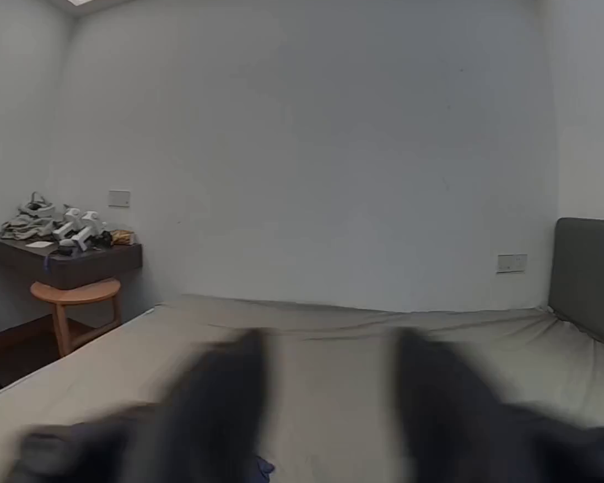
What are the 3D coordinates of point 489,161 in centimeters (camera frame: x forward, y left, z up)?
(131.6, -92.1, 37.3)

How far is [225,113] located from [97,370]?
1285mm

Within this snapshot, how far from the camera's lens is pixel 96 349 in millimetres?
925

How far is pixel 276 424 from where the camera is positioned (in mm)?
700

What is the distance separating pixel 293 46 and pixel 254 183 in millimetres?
740

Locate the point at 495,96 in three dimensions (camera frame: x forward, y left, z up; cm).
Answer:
(126.2, -97.9, 71.8)

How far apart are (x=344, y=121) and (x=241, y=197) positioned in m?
0.626

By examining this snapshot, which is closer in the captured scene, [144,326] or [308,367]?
[308,367]

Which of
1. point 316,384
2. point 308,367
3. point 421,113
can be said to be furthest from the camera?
point 421,113

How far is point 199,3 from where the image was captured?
143.1 centimetres

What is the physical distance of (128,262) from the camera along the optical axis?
1.554 m

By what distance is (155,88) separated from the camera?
5.027 feet

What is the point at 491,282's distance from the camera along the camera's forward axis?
1.390m

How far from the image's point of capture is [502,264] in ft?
4.490

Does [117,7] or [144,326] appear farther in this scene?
[117,7]

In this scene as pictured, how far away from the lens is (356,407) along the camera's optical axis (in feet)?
2.536

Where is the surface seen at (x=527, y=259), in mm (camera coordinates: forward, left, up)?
(1341, -1153, -130)

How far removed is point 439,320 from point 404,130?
2.999ft

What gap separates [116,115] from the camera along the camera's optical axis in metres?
1.594

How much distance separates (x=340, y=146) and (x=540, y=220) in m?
1.117

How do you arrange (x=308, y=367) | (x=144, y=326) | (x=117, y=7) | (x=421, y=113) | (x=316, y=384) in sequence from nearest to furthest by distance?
1. (x=316, y=384)
2. (x=308, y=367)
3. (x=144, y=326)
4. (x=421, y=113)
5. (x=117, y=7)

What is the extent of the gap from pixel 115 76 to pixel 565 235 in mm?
2707

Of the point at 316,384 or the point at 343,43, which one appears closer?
the point at 316,384
